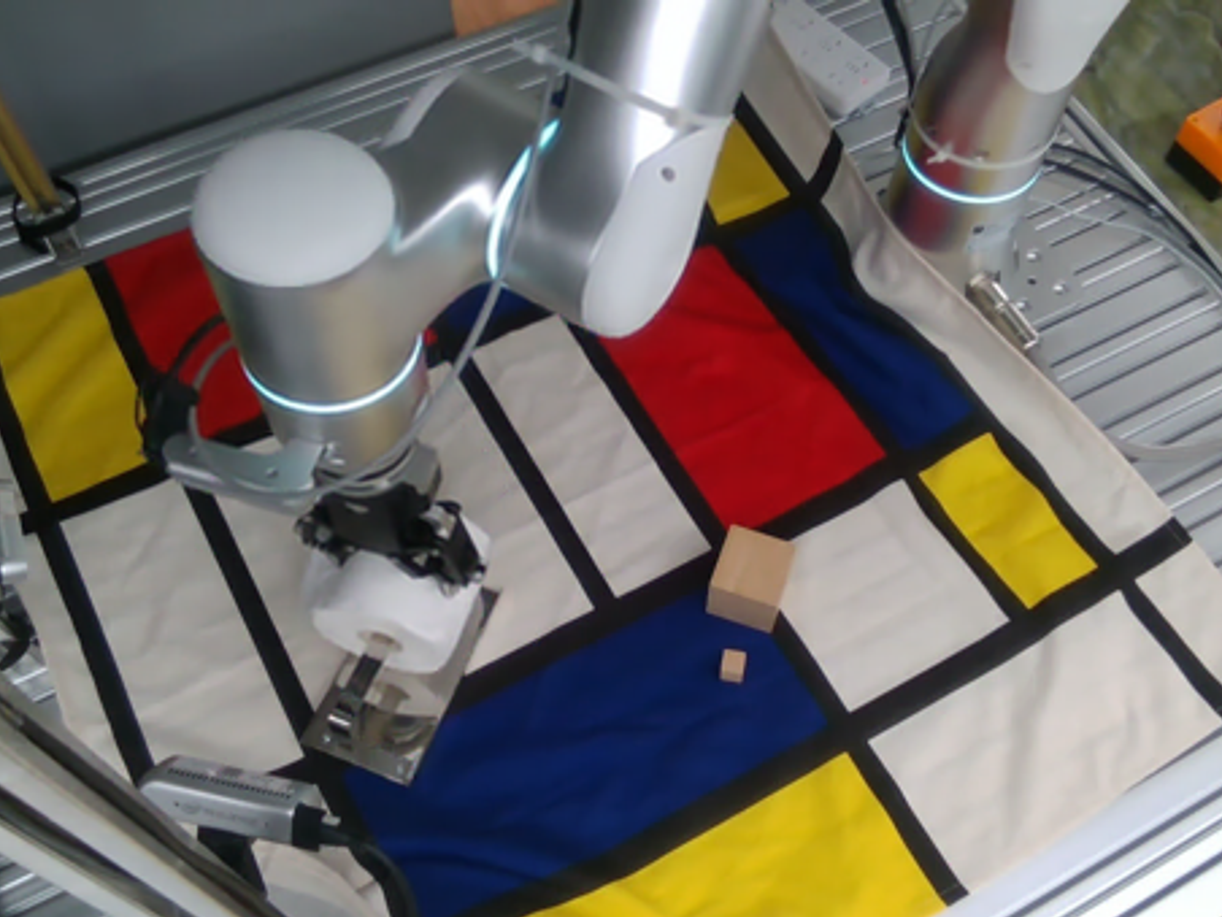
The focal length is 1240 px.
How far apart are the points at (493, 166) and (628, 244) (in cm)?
8.1
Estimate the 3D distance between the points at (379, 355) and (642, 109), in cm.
18.9
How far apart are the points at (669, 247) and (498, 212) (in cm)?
9.1
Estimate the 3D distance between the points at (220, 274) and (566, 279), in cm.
17.1
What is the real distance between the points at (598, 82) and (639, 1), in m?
0.04
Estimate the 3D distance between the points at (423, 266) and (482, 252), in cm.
3.7
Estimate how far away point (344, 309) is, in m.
0.62
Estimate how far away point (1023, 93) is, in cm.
97.0
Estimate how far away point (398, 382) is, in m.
0.70
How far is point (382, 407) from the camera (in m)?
0.71
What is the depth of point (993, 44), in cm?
94.2
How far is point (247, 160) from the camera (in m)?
0.56
